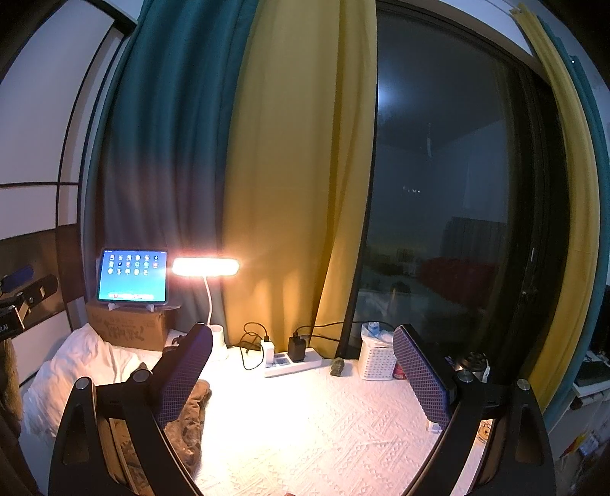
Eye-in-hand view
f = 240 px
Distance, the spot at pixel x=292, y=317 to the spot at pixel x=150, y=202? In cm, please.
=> Around 58 cm
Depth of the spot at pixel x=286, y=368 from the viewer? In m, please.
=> Around 0.61 m
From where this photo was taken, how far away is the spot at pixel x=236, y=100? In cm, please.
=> Around 50 cm
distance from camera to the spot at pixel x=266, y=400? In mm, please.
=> Around 498 mm
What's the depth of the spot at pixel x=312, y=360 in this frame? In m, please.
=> Around 0.65 m
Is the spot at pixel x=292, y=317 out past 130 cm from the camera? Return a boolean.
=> False
